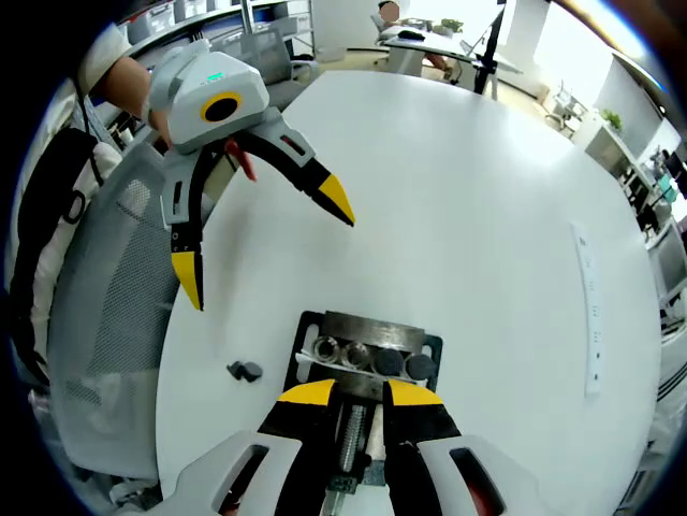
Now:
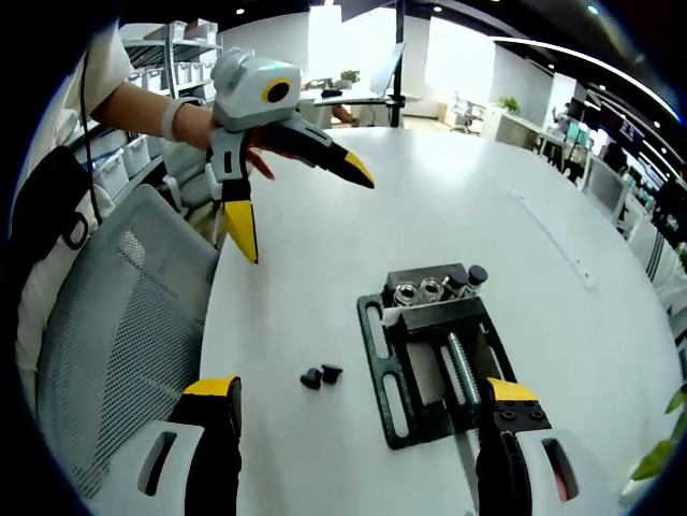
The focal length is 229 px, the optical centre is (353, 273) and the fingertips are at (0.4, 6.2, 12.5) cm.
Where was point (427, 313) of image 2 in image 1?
[338, 377]
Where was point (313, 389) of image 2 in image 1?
[235, 379]
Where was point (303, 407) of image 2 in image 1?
[221, 391]
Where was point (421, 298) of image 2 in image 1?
[338, 361]
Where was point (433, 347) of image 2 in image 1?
[337, 403]
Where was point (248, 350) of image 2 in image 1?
[202, 325]
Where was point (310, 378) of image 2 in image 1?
[234, 370]
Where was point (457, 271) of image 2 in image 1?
[397, 351]
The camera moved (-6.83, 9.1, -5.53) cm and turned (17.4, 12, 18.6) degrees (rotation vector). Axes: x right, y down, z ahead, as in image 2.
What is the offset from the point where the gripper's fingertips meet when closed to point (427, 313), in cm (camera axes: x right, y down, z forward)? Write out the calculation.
Same point in image 1: (338, 377)
Lens distortion: small
Without the rotation = (338, 377) rotated by (-17.4, -12, -18.6) degrees = (336, 489)
Disparity in y = 489 - 313 = 176 px
Pixels from centre = 489 - 273 = 216 px
Depth = (focal length · move down - pixels from centre · move ahead) / disparity = (229 · 9.1 - 216 · (-5.53)) / 176 = (2083.9 - (-1194.48)) / 176 = 3278.38 / 176 = 18.6 cm
Right of the camera ≈ 6.3 cm
Down from the camera ≈ 3.4 cm
From the fingertips = (right, down, depth) - fingertips = (6.3, 3.4, 18.6) - (0.4, 6.2, 12.5) = (5.9, -2.8, 6.1) cm
Between the fingers? no
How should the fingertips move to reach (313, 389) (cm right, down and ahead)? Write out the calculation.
Same point in image 1: (235, 379)
Lens distortion: too large to triangulate
Depth by eye ≈ 18.1 cm
Right of the camera ≈ -3.5 cm
Down from the camera ≈ 10.2 cm
From the fingertips = (right, down, depth) - fingertips = (-3.5, 10.2, 18.1) - (0.4, 6.2, 12.5) = (-3.9, 4.0, 5.6) cm
Between the fingers? no
